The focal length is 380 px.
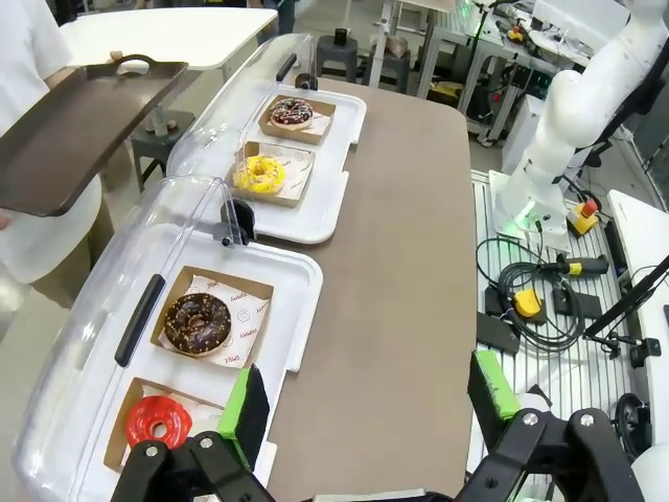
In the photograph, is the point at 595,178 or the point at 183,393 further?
the point at 595,178

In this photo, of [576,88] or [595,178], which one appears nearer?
[576,88]

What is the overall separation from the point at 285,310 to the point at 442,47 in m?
3.31

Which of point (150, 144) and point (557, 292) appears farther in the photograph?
point (150, 144)

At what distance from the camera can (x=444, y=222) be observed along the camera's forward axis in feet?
2.24

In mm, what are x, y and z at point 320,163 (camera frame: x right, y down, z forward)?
(-24, -181, 732)

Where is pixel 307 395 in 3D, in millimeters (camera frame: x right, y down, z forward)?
(-33, 185, 476)

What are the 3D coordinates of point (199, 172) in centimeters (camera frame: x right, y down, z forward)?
(-16.9, -10.5, 45.1)

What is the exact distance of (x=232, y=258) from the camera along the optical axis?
565mm

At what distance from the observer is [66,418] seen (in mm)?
277

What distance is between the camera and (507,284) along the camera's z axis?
0.77 metres

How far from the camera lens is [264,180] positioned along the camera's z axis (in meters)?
0.65

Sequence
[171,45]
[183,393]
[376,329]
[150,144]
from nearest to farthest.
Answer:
[183,393]
[376,329]
[171,45]
[150,144]

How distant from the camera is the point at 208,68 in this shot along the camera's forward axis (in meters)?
1.01

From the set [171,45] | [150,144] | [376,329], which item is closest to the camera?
[376,329]

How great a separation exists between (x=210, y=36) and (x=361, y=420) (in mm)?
1305

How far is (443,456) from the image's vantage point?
0.44m

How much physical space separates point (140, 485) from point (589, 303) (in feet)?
3.15

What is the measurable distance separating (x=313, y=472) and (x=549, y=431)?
0.41 metres

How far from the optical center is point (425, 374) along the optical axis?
508 mm

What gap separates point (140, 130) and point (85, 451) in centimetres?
165.8

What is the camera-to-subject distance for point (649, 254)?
78.9 cm

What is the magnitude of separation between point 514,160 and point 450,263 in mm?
1880
